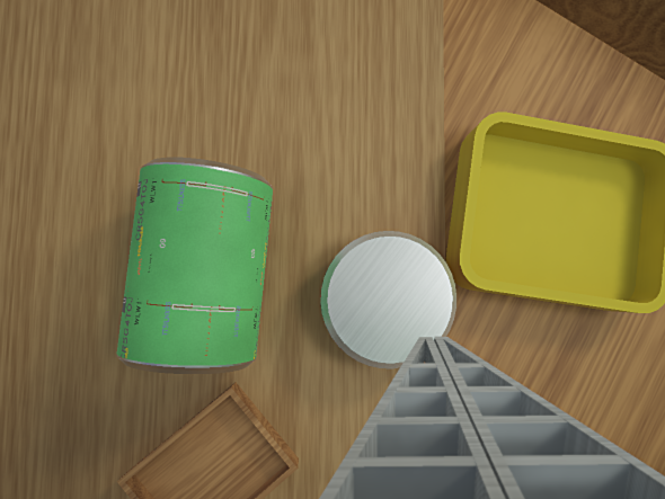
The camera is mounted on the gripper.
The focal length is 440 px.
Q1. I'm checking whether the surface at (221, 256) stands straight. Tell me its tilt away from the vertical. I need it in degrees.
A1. 59°

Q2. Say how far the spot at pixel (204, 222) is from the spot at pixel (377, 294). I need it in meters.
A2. 0.107 m

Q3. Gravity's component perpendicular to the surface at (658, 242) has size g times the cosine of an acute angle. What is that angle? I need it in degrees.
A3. 89°

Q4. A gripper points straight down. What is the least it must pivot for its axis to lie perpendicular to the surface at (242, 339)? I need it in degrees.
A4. 60°

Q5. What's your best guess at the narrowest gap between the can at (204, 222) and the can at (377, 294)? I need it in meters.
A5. 0.035 m

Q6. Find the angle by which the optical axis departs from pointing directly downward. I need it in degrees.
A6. 6°

